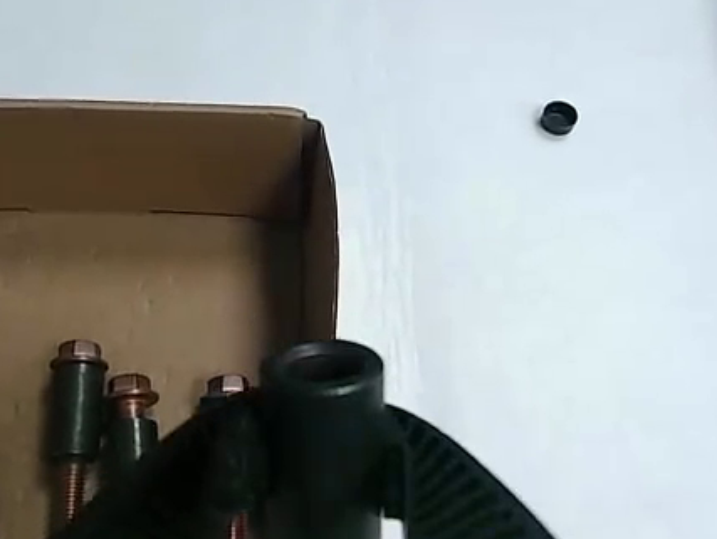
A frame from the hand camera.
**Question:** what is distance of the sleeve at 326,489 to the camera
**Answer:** 124 millimetres

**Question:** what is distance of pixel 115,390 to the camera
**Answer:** 262 millimetres

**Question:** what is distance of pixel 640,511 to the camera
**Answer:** 269 millimetres

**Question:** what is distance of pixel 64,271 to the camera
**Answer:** 299 millimetres

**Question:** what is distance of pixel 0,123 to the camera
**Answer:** 263 millimetres

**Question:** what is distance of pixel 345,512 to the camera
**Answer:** 127 millimetres

